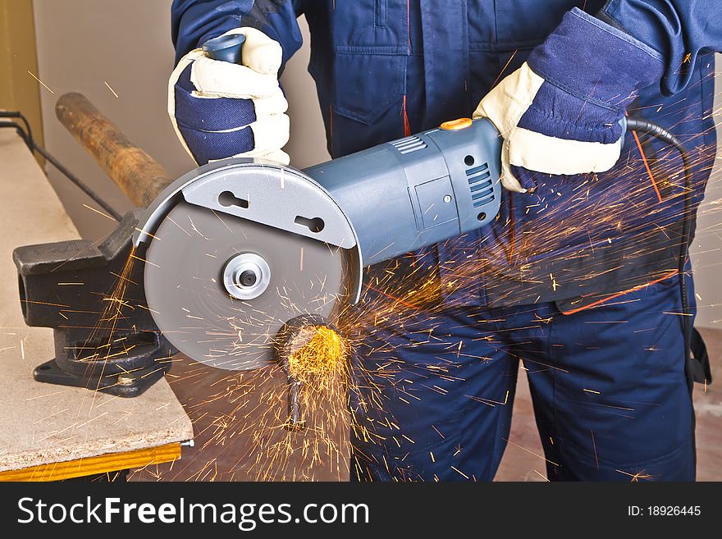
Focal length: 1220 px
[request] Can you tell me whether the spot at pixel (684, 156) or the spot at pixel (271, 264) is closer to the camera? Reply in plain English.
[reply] The nearer one is the spot at pixel (271, 264).
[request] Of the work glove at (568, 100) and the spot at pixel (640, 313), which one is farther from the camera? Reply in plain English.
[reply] The spot at pixel (640, 313), I'd say.
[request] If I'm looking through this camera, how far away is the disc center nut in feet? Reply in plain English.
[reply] Somewhere near 3.7 ft.
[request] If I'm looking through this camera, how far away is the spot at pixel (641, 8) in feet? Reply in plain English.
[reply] Looks like 4.0 ft.
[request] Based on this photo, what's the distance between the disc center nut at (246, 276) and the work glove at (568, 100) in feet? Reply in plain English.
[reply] Straight line: 1.2 ft.
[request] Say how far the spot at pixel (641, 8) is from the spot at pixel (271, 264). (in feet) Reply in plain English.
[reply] approx 1.5 ft
